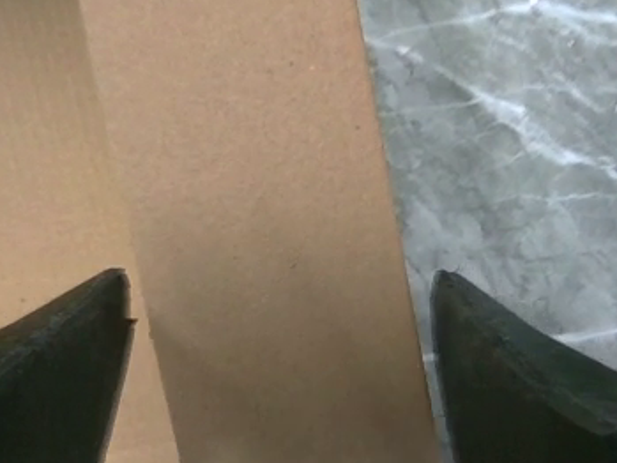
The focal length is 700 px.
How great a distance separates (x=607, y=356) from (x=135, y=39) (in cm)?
18.3

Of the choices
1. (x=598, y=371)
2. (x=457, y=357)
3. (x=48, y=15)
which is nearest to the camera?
(x=598, y=371)

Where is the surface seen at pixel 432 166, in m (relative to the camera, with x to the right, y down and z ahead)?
(0.039, -0.020, 0.219)

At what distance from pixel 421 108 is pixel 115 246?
10.5 centimetres

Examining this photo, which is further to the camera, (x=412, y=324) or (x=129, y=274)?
(x=129, y=274)

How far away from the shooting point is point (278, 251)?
5.12 inches

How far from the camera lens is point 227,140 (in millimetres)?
126

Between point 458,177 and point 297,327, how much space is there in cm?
10.6

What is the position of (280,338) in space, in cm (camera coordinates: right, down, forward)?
(-0.5, 2.0, 13.3)

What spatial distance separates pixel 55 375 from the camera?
0.105 m

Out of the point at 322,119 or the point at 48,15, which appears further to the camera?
the point at 48,15

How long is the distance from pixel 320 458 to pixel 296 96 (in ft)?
0.229

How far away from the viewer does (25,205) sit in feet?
0.713

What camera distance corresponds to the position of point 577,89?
21.6 centimetres

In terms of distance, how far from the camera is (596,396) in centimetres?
8.2

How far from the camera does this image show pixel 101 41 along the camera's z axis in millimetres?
123

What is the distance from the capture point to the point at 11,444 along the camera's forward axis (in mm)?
90

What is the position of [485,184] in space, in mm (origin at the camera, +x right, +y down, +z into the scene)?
(56, -15, 220)

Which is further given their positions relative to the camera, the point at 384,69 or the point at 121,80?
the point at 384,69

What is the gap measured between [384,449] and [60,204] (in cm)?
13.3

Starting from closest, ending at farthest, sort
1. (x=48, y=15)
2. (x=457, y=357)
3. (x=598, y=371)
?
(x=598, y=371)
(x=457, y=357)
(x=48, y=15)

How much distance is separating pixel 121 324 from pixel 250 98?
0.052m

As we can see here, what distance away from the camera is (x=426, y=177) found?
21.9 centimetres
